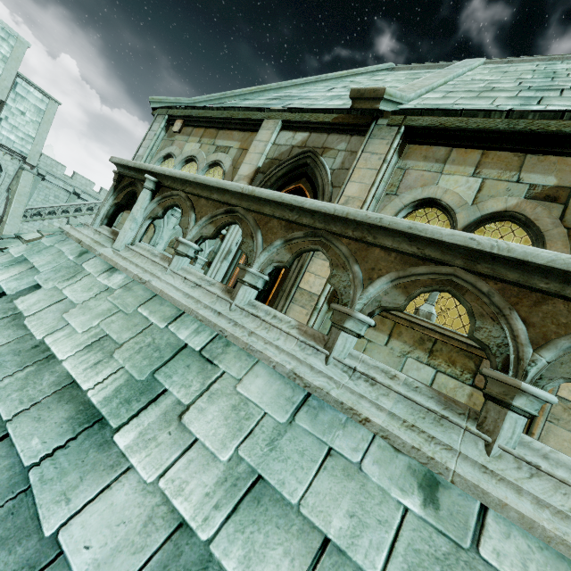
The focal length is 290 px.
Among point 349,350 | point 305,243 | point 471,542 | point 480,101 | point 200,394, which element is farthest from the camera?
point 480,101

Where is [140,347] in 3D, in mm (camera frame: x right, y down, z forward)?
(-1135, 485, 2234)

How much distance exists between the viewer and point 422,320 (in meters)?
3.85

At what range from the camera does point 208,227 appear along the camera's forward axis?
3.02 meters

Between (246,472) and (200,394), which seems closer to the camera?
(246,472)

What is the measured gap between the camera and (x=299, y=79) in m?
9.61

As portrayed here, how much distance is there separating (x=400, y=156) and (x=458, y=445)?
15.0 feet

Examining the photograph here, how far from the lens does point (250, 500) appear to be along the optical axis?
1406 millimetres

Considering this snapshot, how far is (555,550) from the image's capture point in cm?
116

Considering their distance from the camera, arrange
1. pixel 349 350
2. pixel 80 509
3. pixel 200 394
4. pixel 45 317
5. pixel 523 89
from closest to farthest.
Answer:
pixel 80 509
pixel 200 394
pixel 349 350
pixel 45 317
pixel 523 89

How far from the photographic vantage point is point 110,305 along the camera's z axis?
268cm

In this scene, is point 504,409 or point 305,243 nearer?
point 504,409

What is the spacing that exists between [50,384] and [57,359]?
0.25 metres

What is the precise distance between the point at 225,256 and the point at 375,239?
165 inches

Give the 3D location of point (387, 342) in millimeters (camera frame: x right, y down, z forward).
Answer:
(1463, 812, 4090)

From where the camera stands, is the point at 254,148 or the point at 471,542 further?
the point at 254,148

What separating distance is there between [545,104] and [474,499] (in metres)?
5.60

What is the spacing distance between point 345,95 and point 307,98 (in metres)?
1.07

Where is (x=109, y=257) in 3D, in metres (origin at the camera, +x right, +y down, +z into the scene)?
(-2.02, -0.32, 3.28)

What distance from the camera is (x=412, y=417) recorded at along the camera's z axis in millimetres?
1670

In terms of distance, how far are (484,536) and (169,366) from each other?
1.95 metres

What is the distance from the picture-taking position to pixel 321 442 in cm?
158

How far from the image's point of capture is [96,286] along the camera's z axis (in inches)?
115
